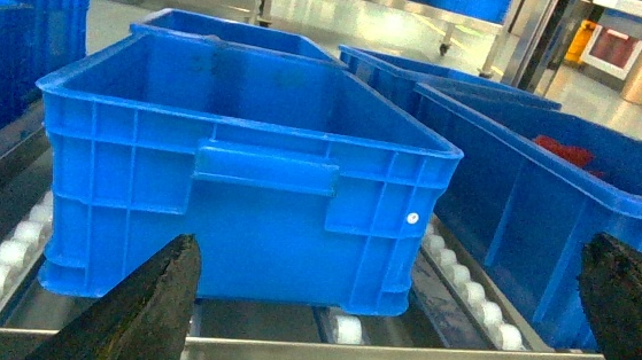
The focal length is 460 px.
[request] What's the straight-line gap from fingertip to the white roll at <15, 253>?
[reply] about 40.9 centimeters
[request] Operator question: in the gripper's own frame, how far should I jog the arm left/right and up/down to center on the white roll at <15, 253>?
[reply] 28.1 centimeters left, 19.0 centimeters down
